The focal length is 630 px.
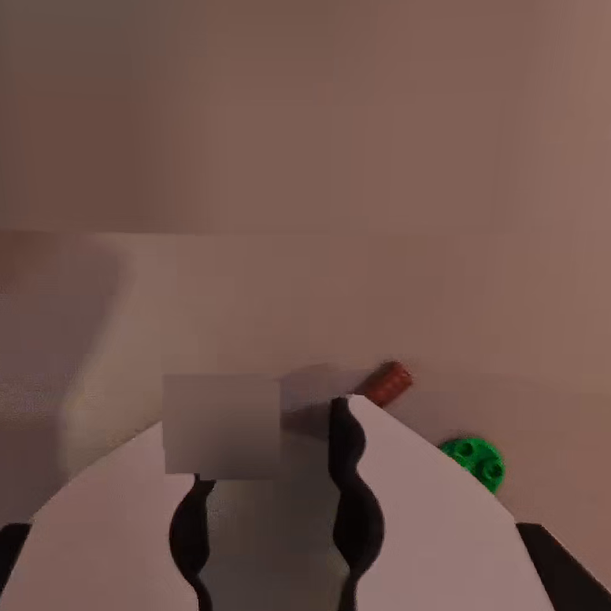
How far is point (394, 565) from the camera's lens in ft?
0.263

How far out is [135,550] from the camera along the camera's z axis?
3.21 inches

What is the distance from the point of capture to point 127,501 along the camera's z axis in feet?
0.302

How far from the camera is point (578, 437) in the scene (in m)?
0.141

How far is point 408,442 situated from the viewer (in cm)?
11.1

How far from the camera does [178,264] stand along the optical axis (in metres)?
0.156

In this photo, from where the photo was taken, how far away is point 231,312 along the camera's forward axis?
155 mm

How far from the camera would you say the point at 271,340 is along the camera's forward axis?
153 mm

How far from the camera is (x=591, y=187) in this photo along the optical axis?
0.140 meters
